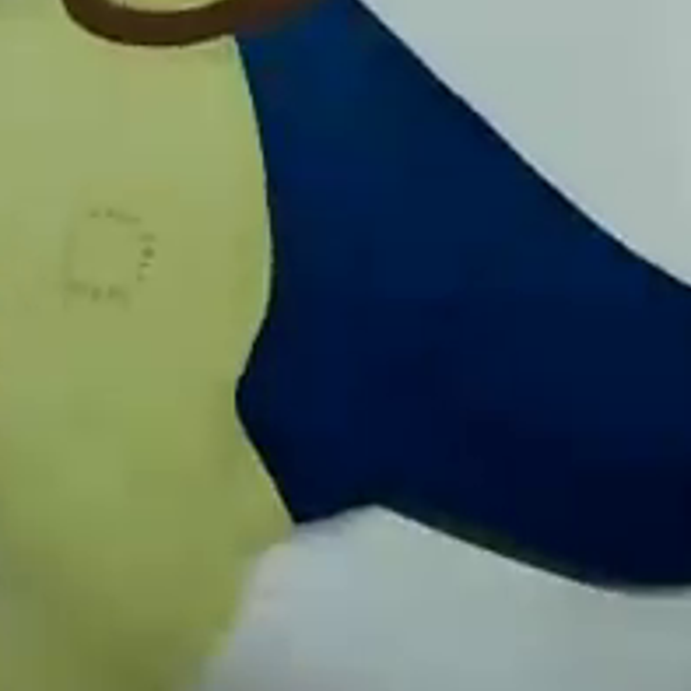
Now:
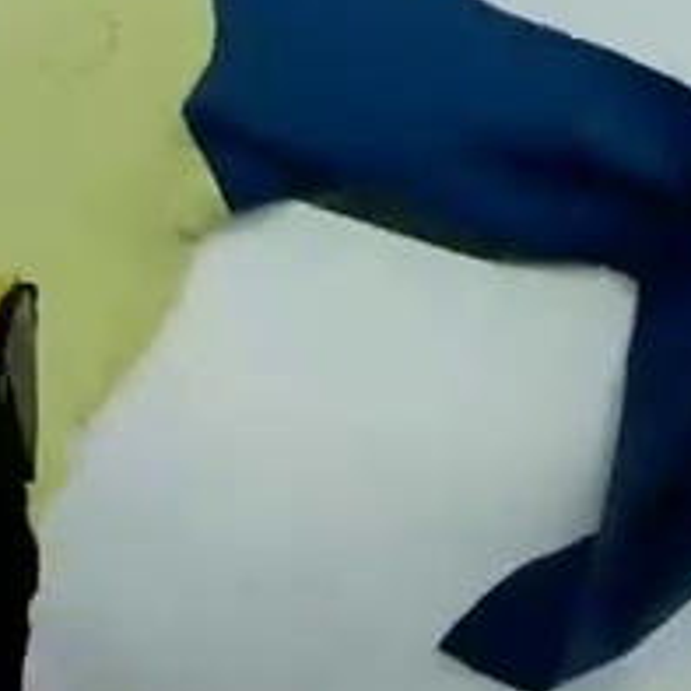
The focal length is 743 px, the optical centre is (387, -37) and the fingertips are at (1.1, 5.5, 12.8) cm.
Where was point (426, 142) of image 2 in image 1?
[525, 423]
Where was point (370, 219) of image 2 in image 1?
[461, 534]
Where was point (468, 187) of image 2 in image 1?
[572, 488]
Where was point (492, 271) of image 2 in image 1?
[600, 597]
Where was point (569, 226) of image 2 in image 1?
[686, 544]
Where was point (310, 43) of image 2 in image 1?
[387, 271]
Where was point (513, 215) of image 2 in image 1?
[624, 528]
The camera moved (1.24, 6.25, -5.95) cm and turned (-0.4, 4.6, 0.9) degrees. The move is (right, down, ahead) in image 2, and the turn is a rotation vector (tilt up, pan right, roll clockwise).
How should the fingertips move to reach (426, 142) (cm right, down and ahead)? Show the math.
In image 1: (525, 423)
Lens distortion: too large to triangulate
Estimated depth ≈ 21.2 cm
Right of the camera = (x − centre x) × depth / focal length = (426 − 387) × 21.2 / 743 = 1.1 cm
Down from the camera = (y − centre y) × depth / focal length = (142 − (-37)) × 21.2 / 743 = 5.1 cm
From the fingertips = (right, down, depth) − fingertips = (1.1, 5.1, 21.2) − (1.1, 5.5, 12.8) = (0.0, -0.4, 8.4) cm
If I closed now, would that point be between the fingertips? no
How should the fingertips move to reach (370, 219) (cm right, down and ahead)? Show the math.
In image 1: (461, 534)
Lens distortion: too large to triangulate
Estimated depth ≈ 20.7 cm
Right of the camera ≈ -0.5 cm
Down from the camera ≈ 7.4 cm
From the fingertips = (right, down, depth) − fingertips = (-0.5, 7.4, 20.7) − (1.1, 5.5, 12.8) = (-1.6, 1.9, 7.9) cm
If I closed now, would that point be between the fingertips? no
